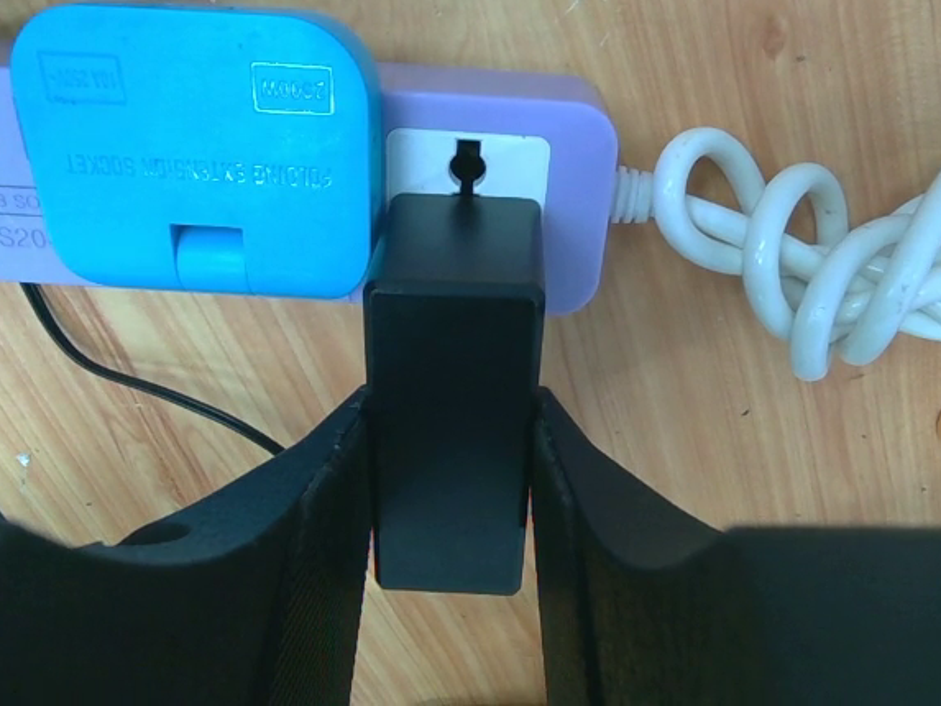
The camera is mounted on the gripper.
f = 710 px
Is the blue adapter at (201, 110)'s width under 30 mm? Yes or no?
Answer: no
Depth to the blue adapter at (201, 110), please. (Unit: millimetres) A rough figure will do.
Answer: approximately 127 mm
